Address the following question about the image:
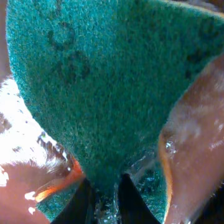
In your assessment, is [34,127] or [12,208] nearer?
[34,127]

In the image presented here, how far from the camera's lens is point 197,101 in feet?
0.31

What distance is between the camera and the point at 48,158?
0.11m

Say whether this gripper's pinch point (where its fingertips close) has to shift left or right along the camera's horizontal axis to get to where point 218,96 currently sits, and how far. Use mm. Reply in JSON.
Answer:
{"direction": "right", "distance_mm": 53}

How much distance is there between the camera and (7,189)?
11.5 centimetres

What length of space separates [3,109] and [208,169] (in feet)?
0.36

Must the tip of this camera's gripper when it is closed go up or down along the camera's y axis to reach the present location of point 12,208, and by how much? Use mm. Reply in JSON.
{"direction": "down", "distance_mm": 25}

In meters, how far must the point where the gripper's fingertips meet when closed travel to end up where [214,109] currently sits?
0.06

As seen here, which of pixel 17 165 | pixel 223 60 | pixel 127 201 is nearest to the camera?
pixel 127 201

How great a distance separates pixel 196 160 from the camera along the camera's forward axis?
108 mm

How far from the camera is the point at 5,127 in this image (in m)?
0.10

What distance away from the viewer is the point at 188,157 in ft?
0.35

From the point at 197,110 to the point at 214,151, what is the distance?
2.7 centimetres

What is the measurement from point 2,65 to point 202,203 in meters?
0.13

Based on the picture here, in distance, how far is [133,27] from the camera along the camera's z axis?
6.8cm

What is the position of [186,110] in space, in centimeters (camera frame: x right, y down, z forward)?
(3.5, 0.0, 9.5)

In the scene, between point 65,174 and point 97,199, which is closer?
point 97,199

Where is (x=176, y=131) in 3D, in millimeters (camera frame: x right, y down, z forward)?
(31, 10, 100)

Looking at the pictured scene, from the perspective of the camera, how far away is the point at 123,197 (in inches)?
2.73

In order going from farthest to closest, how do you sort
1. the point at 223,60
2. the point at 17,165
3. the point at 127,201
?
the point at 17,165
the point at 223,60
the point at 127,201

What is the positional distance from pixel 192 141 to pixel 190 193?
0.114 ft

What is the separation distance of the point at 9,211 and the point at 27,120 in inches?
2.60

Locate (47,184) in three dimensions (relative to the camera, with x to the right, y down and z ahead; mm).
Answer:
(-36, 41, 113)

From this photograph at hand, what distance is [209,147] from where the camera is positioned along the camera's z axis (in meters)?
0.10

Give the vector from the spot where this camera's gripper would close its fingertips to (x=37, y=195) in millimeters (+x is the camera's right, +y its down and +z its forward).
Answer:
(-40, 15, 21)

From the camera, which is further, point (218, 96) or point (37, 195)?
point (37, 195)

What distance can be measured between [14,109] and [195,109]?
8.7 cm
